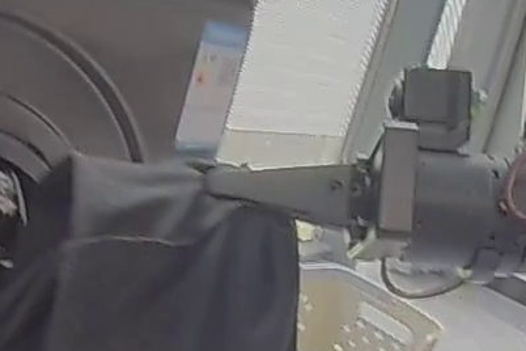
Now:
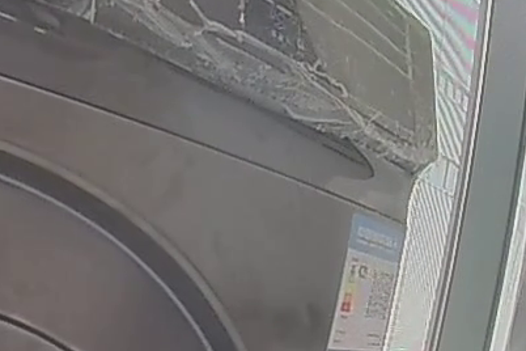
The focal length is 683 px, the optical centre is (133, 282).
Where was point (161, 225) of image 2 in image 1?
[75, 39]
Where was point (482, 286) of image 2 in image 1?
[411, 52]
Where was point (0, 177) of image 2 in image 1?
out of view
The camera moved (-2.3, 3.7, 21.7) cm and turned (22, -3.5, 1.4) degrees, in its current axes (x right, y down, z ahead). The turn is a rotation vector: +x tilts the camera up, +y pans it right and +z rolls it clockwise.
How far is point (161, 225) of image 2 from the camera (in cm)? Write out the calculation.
In image 1: (75, 39)
Lens distortion: too large to triangulate
Estimated depth ≈ 25.5 cm
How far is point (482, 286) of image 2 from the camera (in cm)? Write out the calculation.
In image 1: (411, 52)
Lens distortion: too large to triangulate
Estimated depth ≈ 189.1 cm
